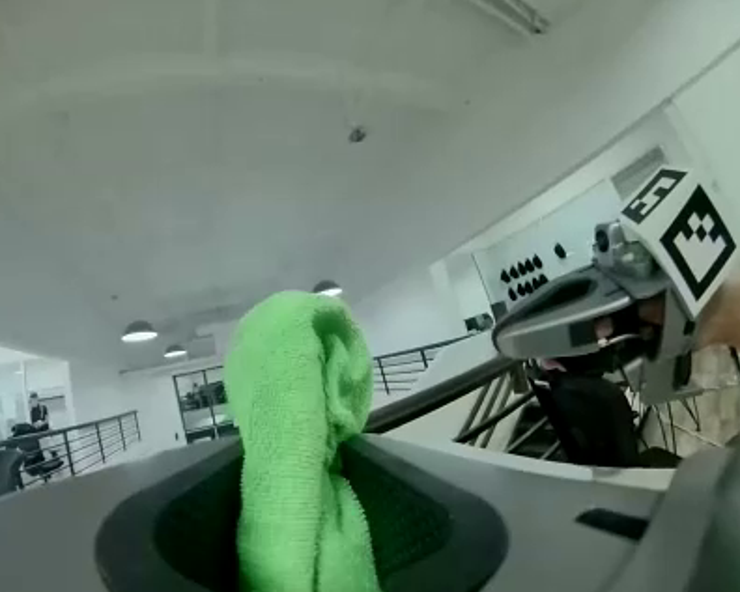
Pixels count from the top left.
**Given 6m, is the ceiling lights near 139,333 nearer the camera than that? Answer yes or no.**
Yes.

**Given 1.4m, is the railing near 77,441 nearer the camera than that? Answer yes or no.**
No.

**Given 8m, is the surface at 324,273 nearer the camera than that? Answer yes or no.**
Yes.

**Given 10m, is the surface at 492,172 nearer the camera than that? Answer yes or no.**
Yes.

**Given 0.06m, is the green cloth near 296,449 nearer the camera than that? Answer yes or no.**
No.

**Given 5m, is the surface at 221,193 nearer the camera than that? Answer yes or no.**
Yes.

